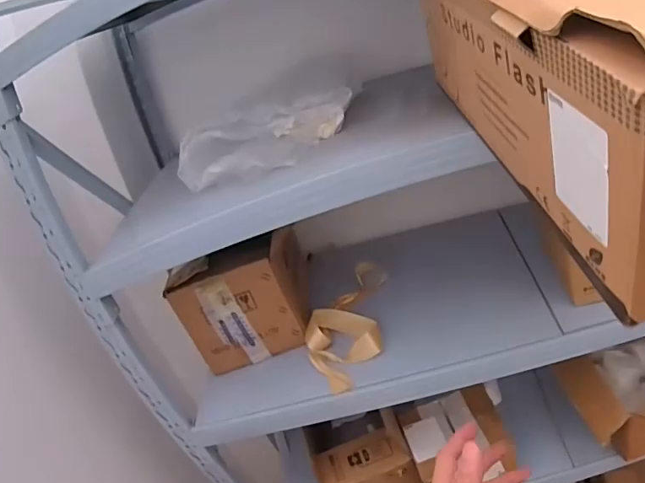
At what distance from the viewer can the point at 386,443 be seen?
1049mm

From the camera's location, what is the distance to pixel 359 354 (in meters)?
0.904

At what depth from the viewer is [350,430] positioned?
1.147 meters

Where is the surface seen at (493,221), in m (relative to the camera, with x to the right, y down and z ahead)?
(0.406, -0.050, 1.196)

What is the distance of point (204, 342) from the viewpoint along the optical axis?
3.236 ft

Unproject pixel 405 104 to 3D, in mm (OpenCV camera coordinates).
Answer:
(123, -219, 809)

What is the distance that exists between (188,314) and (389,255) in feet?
1.553

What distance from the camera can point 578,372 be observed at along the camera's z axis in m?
0.994

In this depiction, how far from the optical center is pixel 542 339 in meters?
0.806

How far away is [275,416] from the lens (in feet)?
2.895

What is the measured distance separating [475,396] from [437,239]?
0.374m

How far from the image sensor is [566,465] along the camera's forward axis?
0.978m

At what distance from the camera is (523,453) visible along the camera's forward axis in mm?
1056

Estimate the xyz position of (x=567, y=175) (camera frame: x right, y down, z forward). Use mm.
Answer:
(183, -54, 362)
